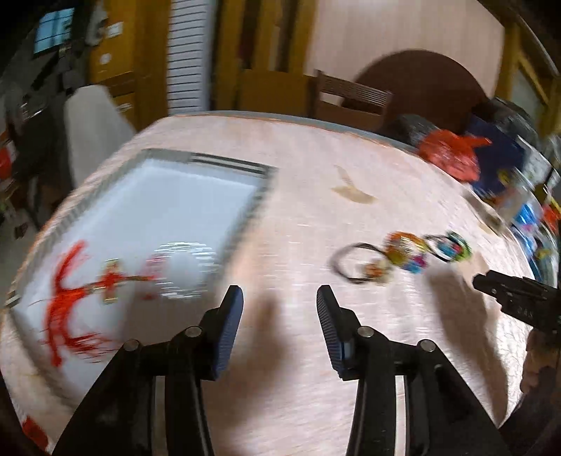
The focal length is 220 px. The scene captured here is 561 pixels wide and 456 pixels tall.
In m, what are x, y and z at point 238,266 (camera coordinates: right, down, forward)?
(-0.041, 0.029, 0.203)

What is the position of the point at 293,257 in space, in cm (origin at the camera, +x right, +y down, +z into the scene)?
(1.3, 2.2, 22.1)

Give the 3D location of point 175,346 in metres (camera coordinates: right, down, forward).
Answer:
(-0.039, 0.041, 0.065)

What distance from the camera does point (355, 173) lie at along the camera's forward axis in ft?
1.246

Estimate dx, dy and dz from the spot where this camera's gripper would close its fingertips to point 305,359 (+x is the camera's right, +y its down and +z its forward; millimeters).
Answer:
(20, 63, 19)

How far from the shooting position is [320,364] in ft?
0.485

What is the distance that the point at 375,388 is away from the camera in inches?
1.86

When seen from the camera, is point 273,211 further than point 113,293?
Yes

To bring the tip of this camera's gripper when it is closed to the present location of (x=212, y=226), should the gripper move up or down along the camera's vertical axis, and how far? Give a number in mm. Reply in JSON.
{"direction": "up", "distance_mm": 45}

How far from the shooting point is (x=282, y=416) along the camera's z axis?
0.378ft

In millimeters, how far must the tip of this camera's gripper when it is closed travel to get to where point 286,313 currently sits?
57

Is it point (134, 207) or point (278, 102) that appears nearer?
point (134, 207)

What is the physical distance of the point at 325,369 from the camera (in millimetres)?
145

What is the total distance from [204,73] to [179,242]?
3.630 feet

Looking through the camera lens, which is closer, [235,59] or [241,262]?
[241,262]

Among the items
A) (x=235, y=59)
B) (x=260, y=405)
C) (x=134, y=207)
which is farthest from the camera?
(x=235, y=59)

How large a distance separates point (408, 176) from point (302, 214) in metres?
0.326

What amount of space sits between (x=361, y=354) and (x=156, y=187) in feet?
1.021

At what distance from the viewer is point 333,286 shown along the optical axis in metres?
0.203

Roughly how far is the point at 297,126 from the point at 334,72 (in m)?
0.753

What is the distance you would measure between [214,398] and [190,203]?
219mm

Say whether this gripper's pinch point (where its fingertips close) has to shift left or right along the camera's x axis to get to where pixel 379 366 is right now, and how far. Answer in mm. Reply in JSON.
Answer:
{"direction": "right", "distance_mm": 32}

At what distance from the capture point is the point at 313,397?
128 millimetres

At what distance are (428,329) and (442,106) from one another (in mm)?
1387

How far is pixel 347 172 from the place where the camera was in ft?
1.231

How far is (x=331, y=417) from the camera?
0.116m

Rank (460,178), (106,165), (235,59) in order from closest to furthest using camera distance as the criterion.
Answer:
(106,165)
(460,178)
(235,59)
